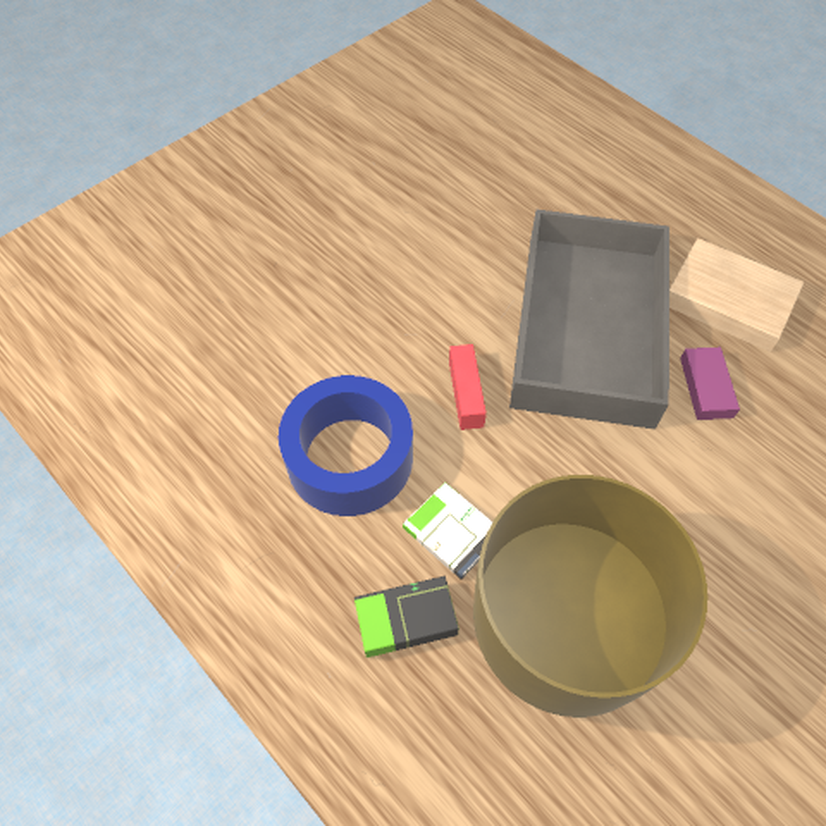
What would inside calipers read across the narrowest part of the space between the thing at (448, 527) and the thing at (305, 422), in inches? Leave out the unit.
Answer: 1
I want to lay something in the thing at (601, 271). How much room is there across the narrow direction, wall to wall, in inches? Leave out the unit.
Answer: 5
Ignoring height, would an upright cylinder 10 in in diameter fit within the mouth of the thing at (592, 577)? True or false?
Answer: false
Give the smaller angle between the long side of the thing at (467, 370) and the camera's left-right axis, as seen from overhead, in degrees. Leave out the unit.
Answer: 83
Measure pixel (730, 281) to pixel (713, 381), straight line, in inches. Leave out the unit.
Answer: 5
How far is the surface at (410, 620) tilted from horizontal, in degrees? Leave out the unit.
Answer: 0
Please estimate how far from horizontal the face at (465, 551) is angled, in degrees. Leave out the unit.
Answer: 0
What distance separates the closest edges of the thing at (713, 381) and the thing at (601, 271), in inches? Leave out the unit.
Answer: 1
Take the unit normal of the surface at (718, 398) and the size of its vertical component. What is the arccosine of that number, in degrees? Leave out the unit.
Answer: 0
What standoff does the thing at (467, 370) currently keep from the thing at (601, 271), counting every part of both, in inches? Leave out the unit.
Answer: 1
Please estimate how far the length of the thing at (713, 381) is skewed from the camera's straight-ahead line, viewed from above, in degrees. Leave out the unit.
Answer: 2
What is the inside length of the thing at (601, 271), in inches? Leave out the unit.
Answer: 8
